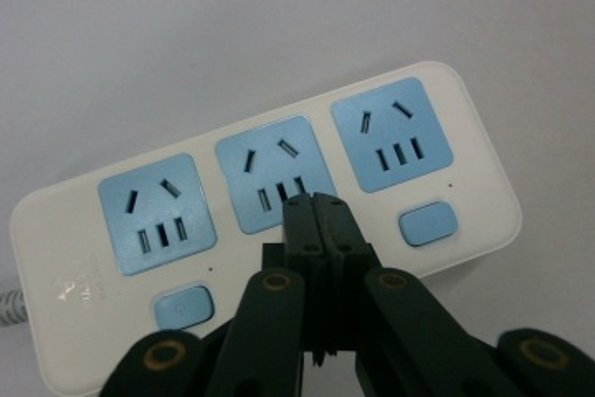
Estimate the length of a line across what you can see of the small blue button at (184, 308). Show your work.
Real size ~ 1.9 cm
Opposite edges: (155, 318), (212, 299)
Size in the image = sqrt((212 - 155)**2 + (318 - 299)**2) = 60 px
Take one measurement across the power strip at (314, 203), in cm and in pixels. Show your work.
Real size ~ 16.5 cm
Opposite edges: (26, 305), (489, 142)
Size in the image = sqrt((489 - 26)**2 + (305 - 142)**2) = 491 px
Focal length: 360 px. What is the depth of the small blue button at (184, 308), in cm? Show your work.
Distance from the camera = focal length * real size / size in the image = 360 * 1.9 / 60 = 11.4 cm
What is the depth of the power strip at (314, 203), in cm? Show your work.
Distance from the camera = focal length * real size / size in the image = 360 * 16.5 / 491 = 12.1 cm
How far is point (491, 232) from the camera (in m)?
0.117
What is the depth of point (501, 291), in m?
0.141
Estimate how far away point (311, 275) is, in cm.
7.5
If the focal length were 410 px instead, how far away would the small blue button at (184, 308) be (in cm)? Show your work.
Distance from the camera = focal length * real size / size in the image = 410 * 1.9 / 60 = 13.0 cm
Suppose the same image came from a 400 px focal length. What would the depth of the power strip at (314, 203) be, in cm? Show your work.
Distance from the camera = focal length * real size / size in the image = 400 * 16.5 / 491 = 13.4 cm
